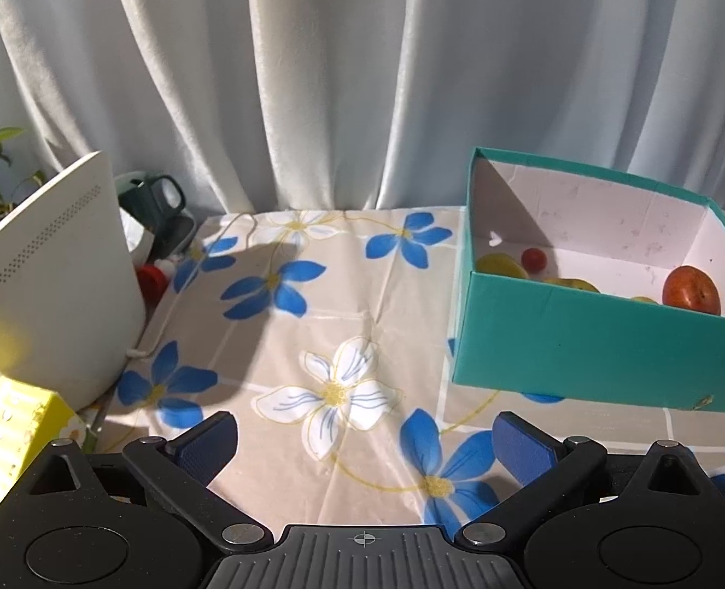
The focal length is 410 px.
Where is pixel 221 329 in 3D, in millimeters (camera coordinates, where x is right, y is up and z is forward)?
(-130, -31, 361)

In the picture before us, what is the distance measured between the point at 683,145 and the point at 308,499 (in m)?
0.615

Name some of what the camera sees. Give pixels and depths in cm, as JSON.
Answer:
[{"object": "desk", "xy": [308, 338], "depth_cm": 34.7}, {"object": "box", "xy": [603, 349], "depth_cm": 24.0}]

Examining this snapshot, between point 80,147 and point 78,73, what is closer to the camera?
point 78,73

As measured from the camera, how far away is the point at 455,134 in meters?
0.432

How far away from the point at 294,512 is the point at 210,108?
0.412 meters

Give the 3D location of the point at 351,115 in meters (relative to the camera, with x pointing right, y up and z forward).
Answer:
(-0.012, 0.193, 0.412)

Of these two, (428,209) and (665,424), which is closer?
(665,424)

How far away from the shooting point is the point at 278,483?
25.1cm

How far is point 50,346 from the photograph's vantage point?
0.837 ft

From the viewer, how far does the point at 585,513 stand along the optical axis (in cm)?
5.8

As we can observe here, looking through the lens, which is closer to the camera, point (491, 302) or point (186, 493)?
point (186, 493)

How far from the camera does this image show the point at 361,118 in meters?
0.415

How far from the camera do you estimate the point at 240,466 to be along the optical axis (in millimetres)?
261

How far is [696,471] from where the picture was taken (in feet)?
0.204

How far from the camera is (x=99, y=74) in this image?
0.362 meters

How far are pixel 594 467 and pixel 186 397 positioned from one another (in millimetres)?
307

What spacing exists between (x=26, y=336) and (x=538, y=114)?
558mm
